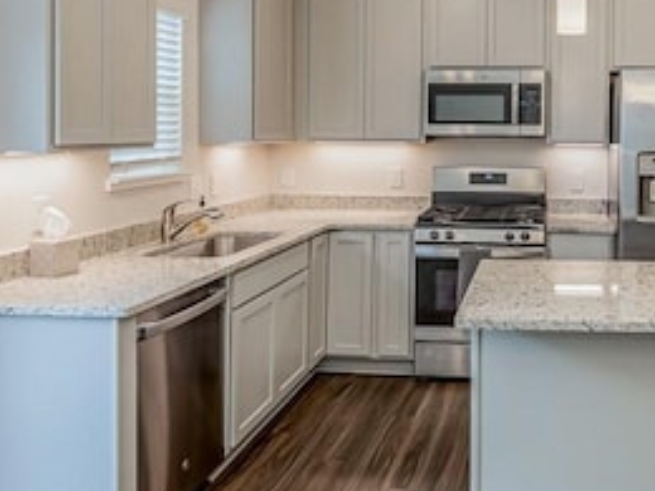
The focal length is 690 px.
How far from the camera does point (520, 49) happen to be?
425 cm

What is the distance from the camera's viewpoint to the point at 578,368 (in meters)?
2.32

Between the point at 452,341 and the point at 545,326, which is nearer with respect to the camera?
the point at 545,326

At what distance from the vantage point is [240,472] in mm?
3509

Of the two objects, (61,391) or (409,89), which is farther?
(409,89)

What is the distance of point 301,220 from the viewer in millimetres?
4581

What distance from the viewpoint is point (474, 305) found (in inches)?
86.6

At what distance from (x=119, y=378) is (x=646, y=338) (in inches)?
68.0

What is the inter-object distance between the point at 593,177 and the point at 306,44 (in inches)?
84.5

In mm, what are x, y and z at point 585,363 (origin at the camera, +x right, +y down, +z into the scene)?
(878, 408, 2307)

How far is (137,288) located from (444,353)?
83.0 inches

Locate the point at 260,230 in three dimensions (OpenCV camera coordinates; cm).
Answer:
(-33, -11, 416)

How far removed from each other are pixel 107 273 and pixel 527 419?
1734 mm

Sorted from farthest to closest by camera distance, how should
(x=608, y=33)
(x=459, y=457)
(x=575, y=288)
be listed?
(x=608, y=33)
(x=459, y=457)
(x=575, y=288)

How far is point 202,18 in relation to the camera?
4.25 m

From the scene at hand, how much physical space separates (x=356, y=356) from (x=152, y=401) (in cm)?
191

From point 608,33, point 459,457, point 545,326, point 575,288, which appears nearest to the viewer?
point 545,326

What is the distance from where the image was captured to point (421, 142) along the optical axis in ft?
15.2

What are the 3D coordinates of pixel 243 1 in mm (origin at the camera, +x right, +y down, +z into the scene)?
(-469, -1436, 4160)

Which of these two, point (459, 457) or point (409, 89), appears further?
point (409, 89)

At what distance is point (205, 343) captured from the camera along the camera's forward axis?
311 cm

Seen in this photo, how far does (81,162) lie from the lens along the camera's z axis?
11.2 feet

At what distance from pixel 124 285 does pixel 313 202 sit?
2407 mm
